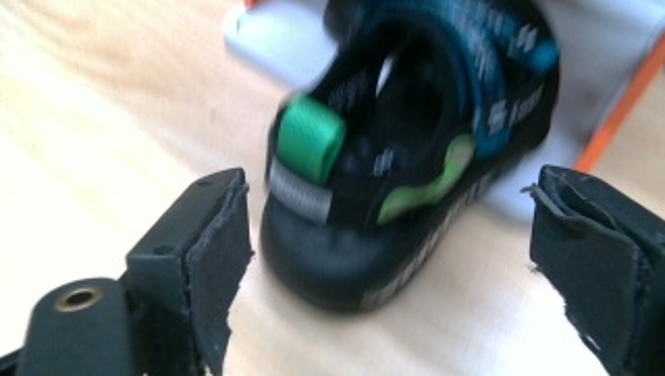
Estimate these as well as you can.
(1) At what distance from the camera does the sandal located at (412, 173) appear?
(1) 3.2 inches
(2) 4.7 inches
(3) 6.8 inches
(4) 2.2 inches
Solution: (3) 6.8 inches
(2) Distance from camera to the surface at (572, 50) minus distance to the surface at (316, 158): what is it?
(1) 4.5 inches
(2) 2.1 inches
Solution: (1) 4.5 inches
(3) How much farther from the viewer is the surface at (88, 106) than the surface at (100, 368)?
(1) 4.6 inches
(2) 8.6 inches
Solution: (2) 8.6 inches
(4) Is the surface at (636, 32) in front of the surface at (501, 71), as seen from the camera?
(1) No
(2) Yes
Solution: (1) No
(5) How far away from the viewer does the surface at (300, 146) sit?
(1) 6.9 inches
(2) 3.5 inches
Solution: (1) 6.9 inches
